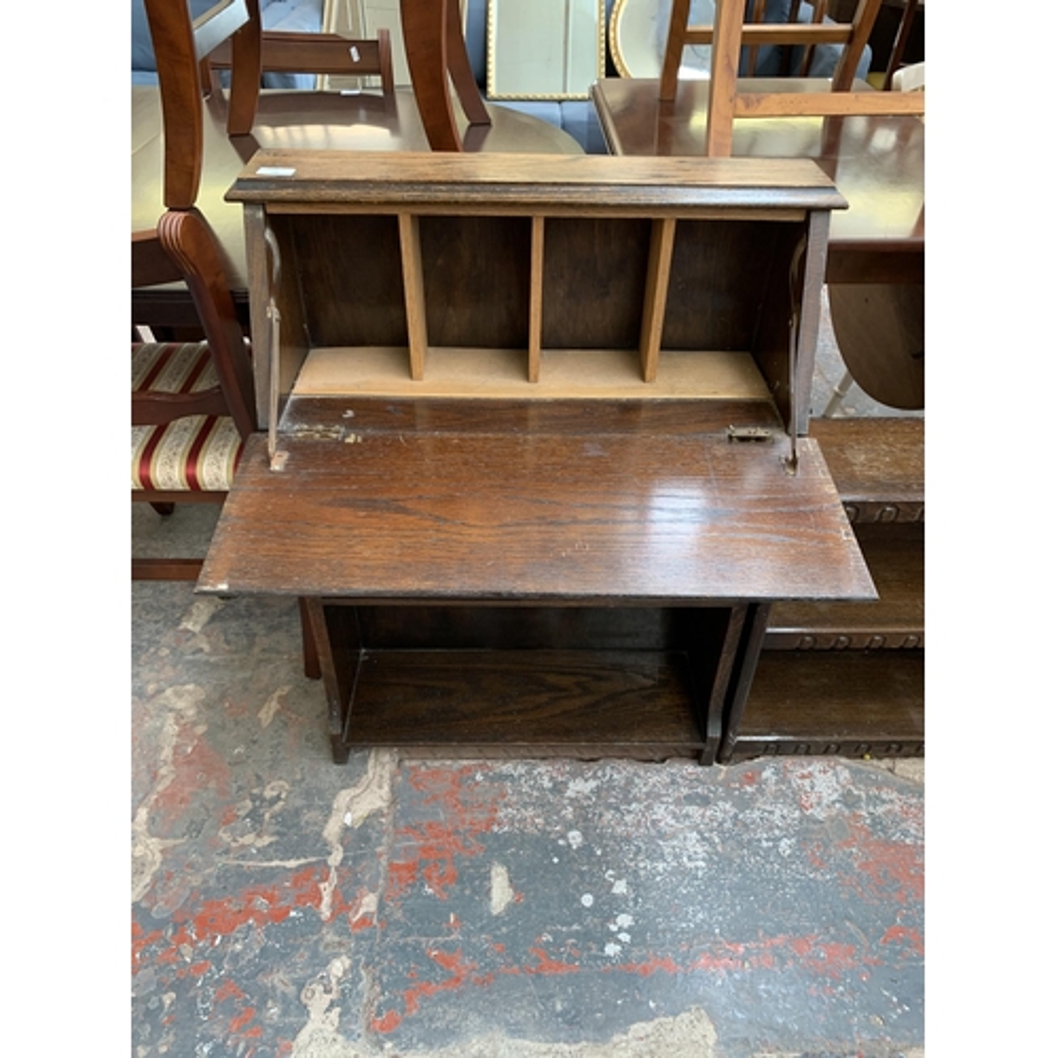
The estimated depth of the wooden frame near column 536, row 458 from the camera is 1.45 meters.
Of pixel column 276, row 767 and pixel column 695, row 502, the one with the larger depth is pixel column 276, row 767.
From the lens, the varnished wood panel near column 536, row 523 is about 1.37 meters away.
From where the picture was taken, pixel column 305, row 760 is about 1.73 meters away.
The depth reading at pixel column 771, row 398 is 1.53 meters.
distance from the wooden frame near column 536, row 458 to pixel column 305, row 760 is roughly 0.64 meters
